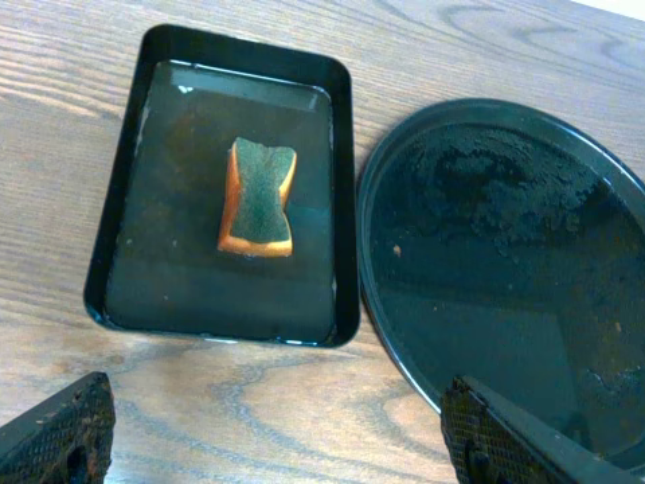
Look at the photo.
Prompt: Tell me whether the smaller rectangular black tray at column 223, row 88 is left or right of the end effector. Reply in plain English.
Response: Left for the smaller rectangular black tray at column 223, row 88.

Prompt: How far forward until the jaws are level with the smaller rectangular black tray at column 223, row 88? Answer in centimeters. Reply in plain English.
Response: Roughly 35.7 cm.

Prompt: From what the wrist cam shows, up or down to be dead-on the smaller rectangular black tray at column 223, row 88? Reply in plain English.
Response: In the picture, up.

